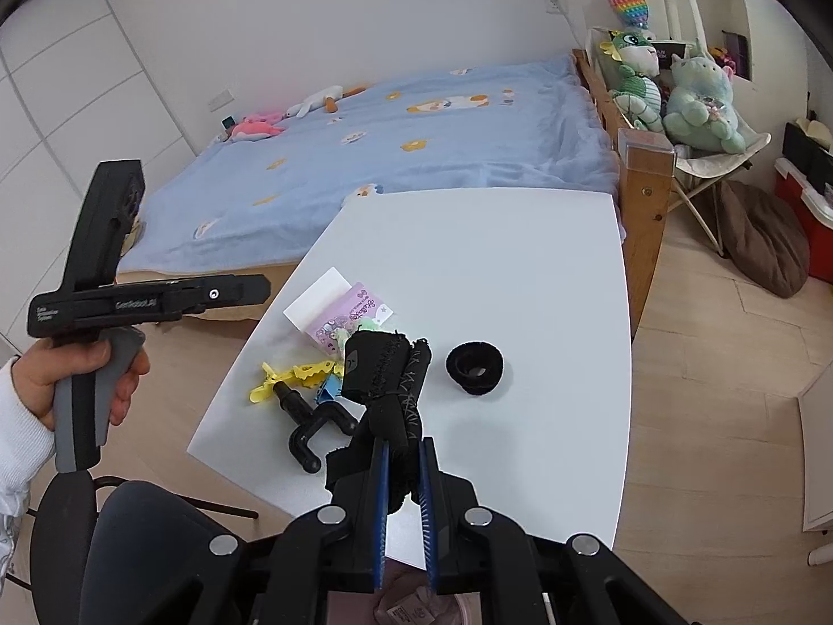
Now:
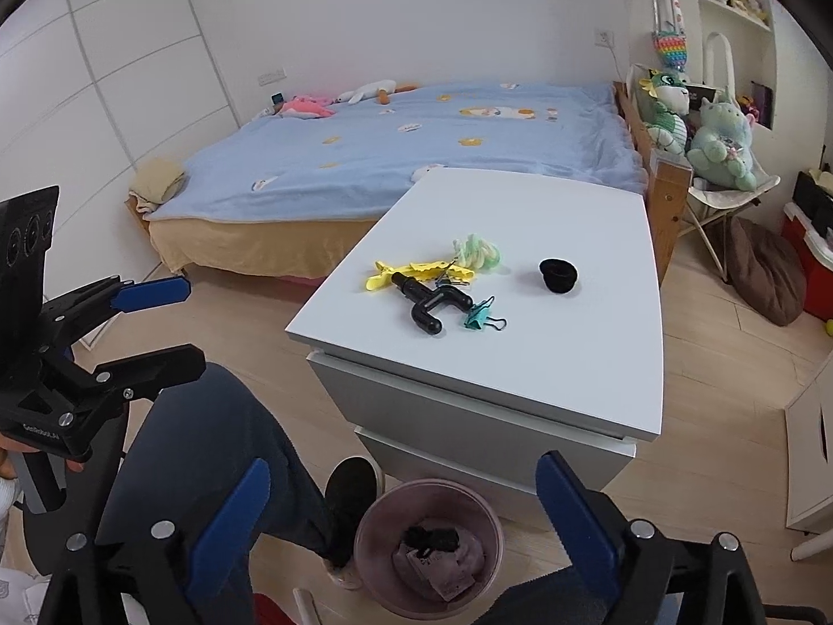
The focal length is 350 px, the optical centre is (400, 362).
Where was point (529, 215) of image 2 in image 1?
[454, 258]
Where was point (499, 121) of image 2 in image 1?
[448, 115]
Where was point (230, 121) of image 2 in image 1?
[186, 151]
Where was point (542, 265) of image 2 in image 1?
[451, 359]
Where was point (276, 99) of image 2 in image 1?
[227, 123]
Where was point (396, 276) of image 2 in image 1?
[278, 387]
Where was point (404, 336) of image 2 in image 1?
[285, 472]
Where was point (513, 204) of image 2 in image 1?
[435, 242]
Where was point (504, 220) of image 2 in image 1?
[420, 272]
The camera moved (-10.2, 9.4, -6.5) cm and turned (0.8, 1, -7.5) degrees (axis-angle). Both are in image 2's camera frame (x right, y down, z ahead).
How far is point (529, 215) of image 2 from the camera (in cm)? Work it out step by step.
In image 1: (454, 258)
Lens distortion: too large to triangulate
Depth by eye ~ 37.9 cm
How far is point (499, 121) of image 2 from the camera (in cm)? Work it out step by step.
In image 1: (448, 115)
Lens distortion: too large to triangulate
Depth by eye ~ 88.7 cm
